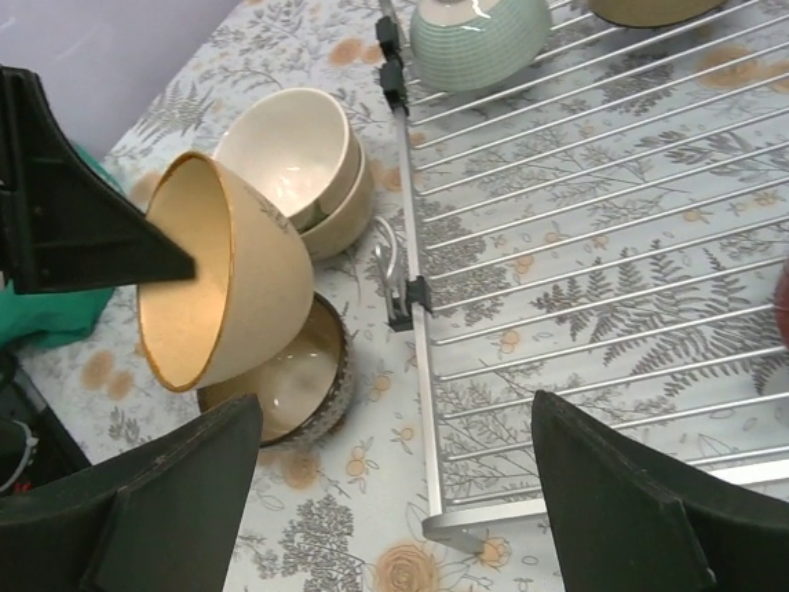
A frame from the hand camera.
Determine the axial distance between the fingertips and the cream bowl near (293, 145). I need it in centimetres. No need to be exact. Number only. 32
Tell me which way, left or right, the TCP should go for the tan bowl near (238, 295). left
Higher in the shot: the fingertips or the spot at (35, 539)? the fingertips
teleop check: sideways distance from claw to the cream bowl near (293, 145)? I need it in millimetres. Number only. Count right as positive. -85
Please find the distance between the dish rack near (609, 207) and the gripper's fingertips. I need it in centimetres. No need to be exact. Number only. 29
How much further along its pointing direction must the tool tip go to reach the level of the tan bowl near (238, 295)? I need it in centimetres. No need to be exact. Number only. 8
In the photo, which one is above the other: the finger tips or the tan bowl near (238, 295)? the tan bowl near (238, 295)
